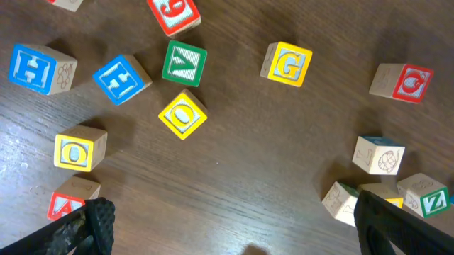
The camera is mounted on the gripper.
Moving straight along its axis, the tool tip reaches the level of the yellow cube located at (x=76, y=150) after 96mm.
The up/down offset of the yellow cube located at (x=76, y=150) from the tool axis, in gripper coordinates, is 31mm down.
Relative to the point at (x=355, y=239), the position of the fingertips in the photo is higher.
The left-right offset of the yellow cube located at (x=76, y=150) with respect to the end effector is 128mm left.
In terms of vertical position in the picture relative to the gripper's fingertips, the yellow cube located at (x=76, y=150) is further up.
